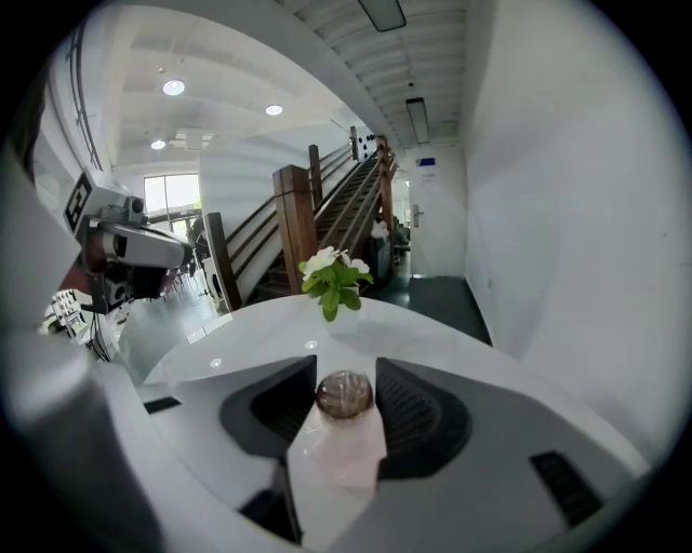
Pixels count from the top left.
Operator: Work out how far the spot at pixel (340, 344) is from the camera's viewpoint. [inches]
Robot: 10.0 in
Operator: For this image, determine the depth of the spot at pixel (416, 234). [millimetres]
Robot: 2418 mm
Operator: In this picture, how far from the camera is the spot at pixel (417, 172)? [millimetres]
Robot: 2076 mm
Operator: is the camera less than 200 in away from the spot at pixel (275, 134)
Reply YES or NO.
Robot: YES
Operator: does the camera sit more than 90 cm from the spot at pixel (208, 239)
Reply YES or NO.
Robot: YES
